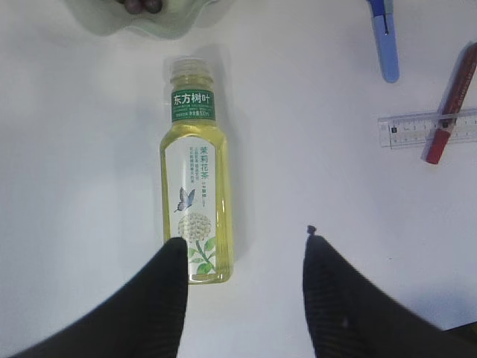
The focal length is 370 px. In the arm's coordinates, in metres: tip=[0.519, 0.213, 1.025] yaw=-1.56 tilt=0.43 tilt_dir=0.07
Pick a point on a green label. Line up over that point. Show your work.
Green label: at (191, 104)
Where the gripper would land: (248, 213)
Error right in the image: about -0.054 m
Error up in the image: about 0.102 m
Image right, in the arm's axes = (cos(yaw), sin(yaw)) = (cos(-1.56), sin(-1.56)) = (0.011, -1.000)
Image up, in the arm's axes = (-sin(yaw), cos(yaw)) = (1.000, 0.011)
Move = error right * image right + error up * image up = -0.054 * (0.011, -1.000) + 0.102 * (1.000, 0.011) = (0.101, 0.055) m
Goal = tip + move = (0.519, 0.213) + (0.101, 0.055) = (0.620, 0.268) m
Distance to move = sqrt(0.101^2 + 0.055^2) = 0.115 m
Lined up before moving (within 0.02 m)? 0.115 >= 0.02, so no
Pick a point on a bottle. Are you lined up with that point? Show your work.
Bottle: at (194, 156)
Where the gripper would land: (248, 213)
Error right in the image: about -0.047 m
Error up in the image: about 0.053 m
Image right, in the arm's axes = (cos(yaw), sin(yaw)) = (cos(-1.56), sin(-1.56)) = (0.011, -1.000)
Image up, in the arm's axes = (-sin(yaw), cos(yaw)) = (1.000, 0.011)
Move = error right * image right + error up * image up = -0.047 * (0.011, -1.000) + 0.053 * (1.000, 0.011) = (0.052, 0.048) m
Goal = tip + move = (0.519, 0.213) + (0.052, 0.048) = (0.571, 0.261) m
Distance to move = sqrt(0.052^2 + 0.048^2) = 0.071 m
Lined up (within 0.02 m)? 0.071 >= 0.02, so no
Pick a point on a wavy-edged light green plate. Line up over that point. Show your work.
Wavy-edged light green plate: at (103, 16)
Where the gripper would land: (248, 213)
Error right in the image: about -0.141 m
Error up in the image: about 0.188 m
Image right, in the arm's axes = (cos(yaw), sin(yaw)) = (cos(-1.56), sin(-1.56)) = (0.011, -1.000)
Image up, in the arm's axes = (-sin(yaw), cos(yaw)) = (1.000, 0.011)
Move = error right * image right + error up * image up = -0.141 * (0.011, -1.000) + 0.188 * (1.000, 0.011) = (0.186, 0.143) m
Goal = tip + move = (0.519, 0.213) + (0.186, 0.143) = (0.705, 0.356) m
Distance to move = sqrt(0.186^2 + 0.143^2) = 0.235 m
Lined up before moving (within 0.02 m)? 0.235 >= 0.02, so no
